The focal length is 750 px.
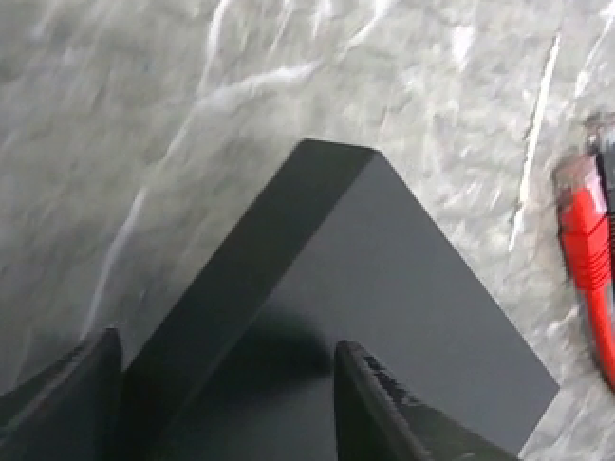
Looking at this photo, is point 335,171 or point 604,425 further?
point 604,425

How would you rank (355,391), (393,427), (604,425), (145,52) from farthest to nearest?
(604,425) → (145,52) → (355,391) → (393,427)

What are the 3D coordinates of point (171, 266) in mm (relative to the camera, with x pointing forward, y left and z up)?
(155, 29, -8)

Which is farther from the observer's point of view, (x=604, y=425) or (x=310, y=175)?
(x=604, y=425)

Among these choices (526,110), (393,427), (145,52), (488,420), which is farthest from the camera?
(526,110)

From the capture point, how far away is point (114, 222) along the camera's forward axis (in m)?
0.145

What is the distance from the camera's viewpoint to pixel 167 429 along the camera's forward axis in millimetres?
132

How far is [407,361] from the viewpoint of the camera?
166mm

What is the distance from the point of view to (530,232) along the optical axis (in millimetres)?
227

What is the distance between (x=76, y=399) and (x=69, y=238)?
37 mm

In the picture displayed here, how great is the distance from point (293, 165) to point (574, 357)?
5.73 inches

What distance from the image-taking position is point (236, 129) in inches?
6.22

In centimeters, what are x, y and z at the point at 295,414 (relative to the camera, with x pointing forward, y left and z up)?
(14.9, 0.3, -3.7)

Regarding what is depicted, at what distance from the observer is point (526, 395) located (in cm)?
19.7

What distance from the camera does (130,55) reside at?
0.140 meters

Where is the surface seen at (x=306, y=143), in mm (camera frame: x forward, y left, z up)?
(166, 0, 19)

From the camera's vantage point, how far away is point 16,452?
0.282 feet

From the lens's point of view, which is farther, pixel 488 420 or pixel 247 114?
pixel 488 420

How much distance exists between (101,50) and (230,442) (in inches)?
3.07

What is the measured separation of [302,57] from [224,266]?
0.049 meters

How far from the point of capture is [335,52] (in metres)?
0.170

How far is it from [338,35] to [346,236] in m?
0.050
